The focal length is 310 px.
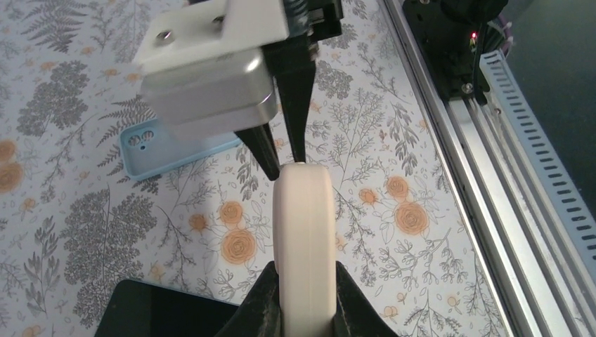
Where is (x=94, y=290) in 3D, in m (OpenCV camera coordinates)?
(-0.219, 0.131, 0.322)

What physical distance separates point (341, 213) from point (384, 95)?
0.609ft

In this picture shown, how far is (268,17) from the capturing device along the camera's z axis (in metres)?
0.096

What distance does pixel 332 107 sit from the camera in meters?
0.422

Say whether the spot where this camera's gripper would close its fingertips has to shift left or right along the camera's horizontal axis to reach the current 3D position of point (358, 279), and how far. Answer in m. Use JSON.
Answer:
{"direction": "right", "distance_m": 0.062}

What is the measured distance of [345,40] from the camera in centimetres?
47.3

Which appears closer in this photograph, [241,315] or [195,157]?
[241,315]

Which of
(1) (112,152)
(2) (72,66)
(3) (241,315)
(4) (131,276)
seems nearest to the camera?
(3) (241,315)

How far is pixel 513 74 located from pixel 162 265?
0.540 metres

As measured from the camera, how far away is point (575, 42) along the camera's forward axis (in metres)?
0.470

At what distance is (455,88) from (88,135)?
19.79 inches

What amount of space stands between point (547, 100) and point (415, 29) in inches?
8.41

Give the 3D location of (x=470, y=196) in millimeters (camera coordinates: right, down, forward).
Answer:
(211, 36, 372)

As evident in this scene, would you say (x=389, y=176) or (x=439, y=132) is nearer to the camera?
(x=389, y=176)

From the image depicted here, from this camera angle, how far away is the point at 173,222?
1.159ft

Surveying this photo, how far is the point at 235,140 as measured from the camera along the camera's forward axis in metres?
0.394

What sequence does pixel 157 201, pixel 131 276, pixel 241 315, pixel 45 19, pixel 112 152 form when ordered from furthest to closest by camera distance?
pixel 45 19
pixel 112 152
pixel 157 201
pixel 131 276
pixel 241 315

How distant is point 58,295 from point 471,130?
1.737 feet

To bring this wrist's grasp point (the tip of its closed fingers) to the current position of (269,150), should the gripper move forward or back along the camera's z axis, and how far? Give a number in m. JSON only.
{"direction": "forward", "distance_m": 0.097}

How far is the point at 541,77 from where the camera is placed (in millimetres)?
442

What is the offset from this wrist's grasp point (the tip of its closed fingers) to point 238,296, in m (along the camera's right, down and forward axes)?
(-0.066, 0.103, 0.227)

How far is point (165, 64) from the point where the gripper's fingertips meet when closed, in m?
0.082

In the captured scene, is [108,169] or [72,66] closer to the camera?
[108,169]

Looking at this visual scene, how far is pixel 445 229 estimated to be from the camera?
0.355 metres

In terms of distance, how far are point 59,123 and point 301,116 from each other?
0.399 m

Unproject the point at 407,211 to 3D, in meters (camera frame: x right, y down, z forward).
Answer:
(0.130, 0.053, 0.363)

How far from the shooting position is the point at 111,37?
0.470 metres
